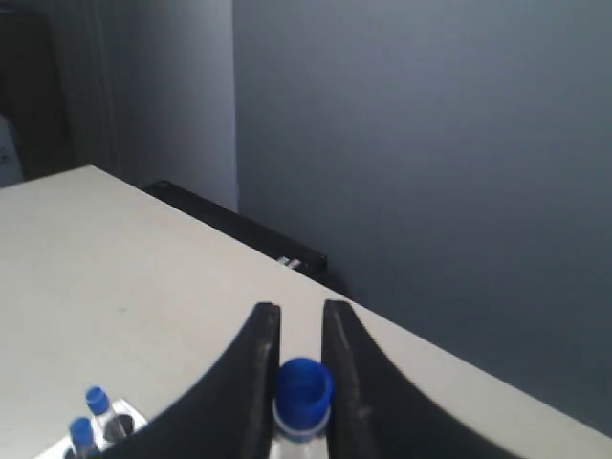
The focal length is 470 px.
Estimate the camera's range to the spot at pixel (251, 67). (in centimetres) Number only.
96.6
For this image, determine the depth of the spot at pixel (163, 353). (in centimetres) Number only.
48.3
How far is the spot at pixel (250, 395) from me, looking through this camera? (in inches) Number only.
3.0
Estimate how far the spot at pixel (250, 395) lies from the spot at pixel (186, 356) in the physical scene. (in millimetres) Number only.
437
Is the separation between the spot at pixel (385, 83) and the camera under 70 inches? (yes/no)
Yes.
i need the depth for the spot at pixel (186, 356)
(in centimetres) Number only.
48.1
